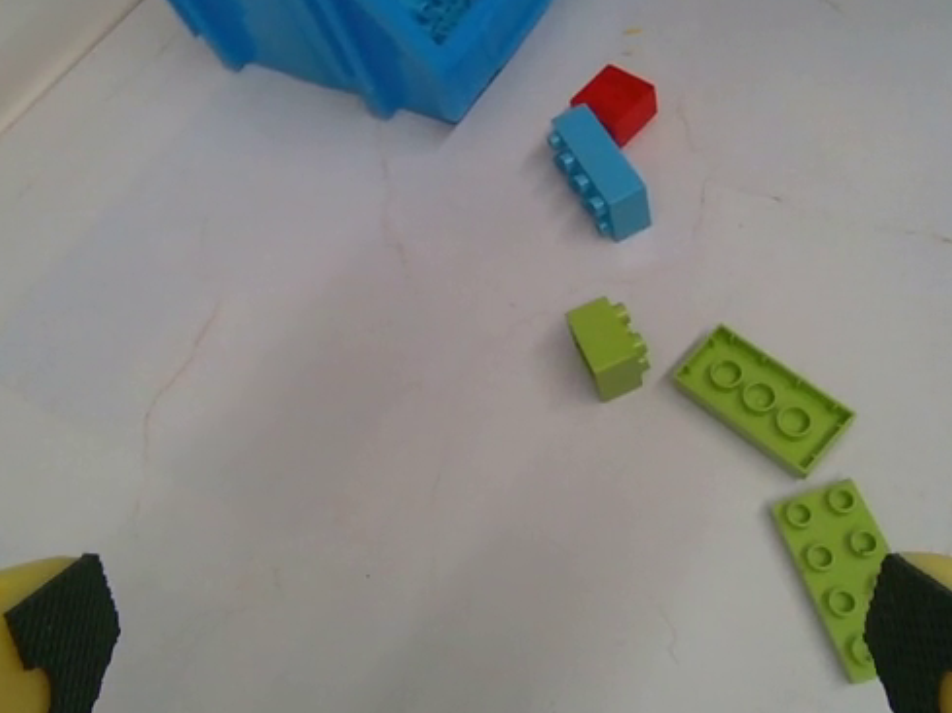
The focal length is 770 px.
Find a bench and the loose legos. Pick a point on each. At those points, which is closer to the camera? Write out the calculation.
Bench: at (238, 427), depth ≈ 37.8 cm
Loose legos: at (608, 347), depth ≈ 31.2 cm
Depths: 31.2 < 37.8
Answer: loose legos
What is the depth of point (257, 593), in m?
0.33
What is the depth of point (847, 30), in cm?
39.7
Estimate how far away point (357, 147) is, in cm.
45.3
